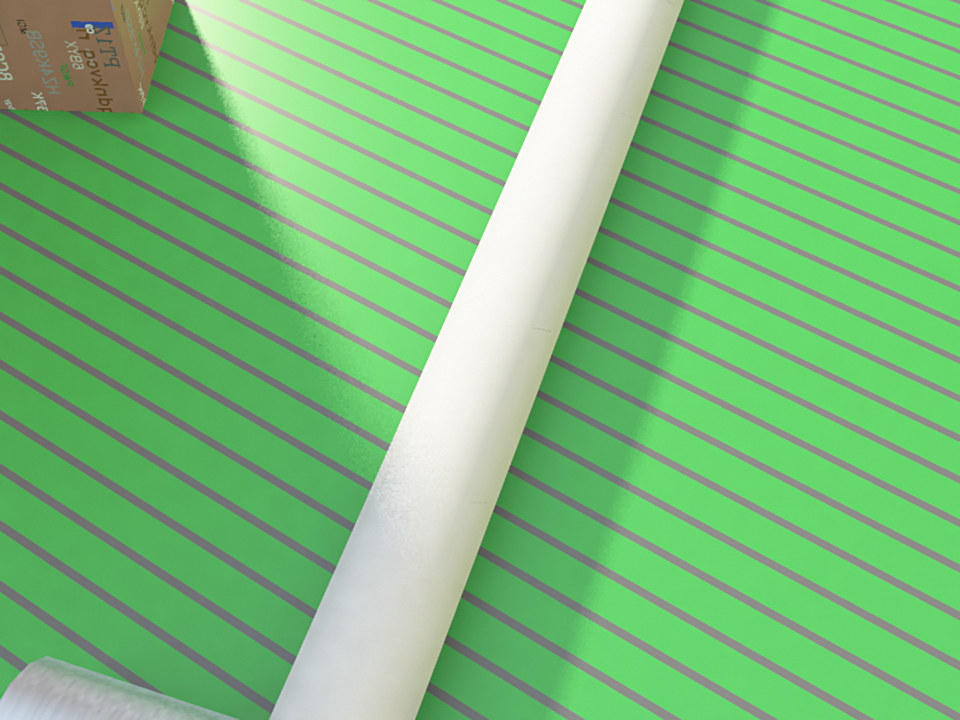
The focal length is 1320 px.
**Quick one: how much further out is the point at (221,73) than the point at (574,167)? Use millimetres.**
57

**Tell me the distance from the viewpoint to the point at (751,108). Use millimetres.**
356

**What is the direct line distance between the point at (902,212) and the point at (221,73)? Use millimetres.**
185

